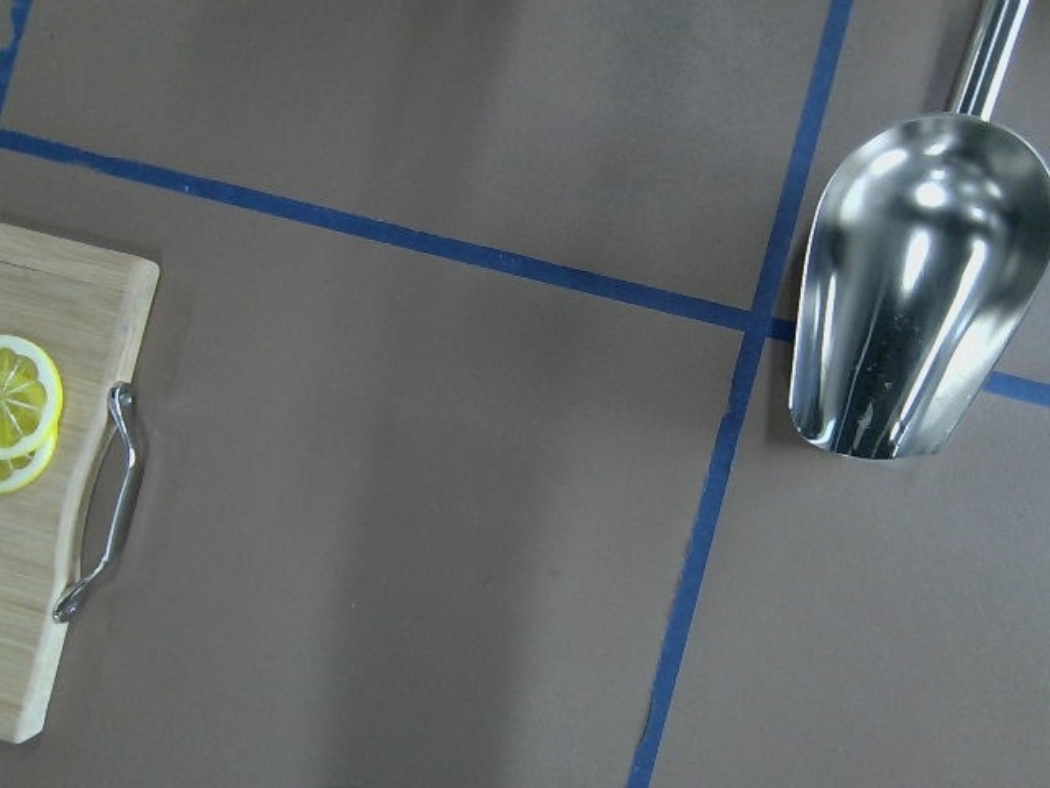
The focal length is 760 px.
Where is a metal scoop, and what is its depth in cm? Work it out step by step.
Position in the image: (927, 253)
Edge pixels: (833, 451), (999, 90)
Size in pixels = sqrt((999 - 833)**2 + (451 - 90)**2) = 397 px
Real size ~ 16.2 cm
Depth = focal length * real size / size in pixels = 760 * 16.2 / 397 = 31.0 cm
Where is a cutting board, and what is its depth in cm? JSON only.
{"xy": [77, 299], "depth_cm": 36.3}
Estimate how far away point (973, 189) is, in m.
0.312
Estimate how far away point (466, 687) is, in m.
0.360
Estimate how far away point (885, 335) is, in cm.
32.6
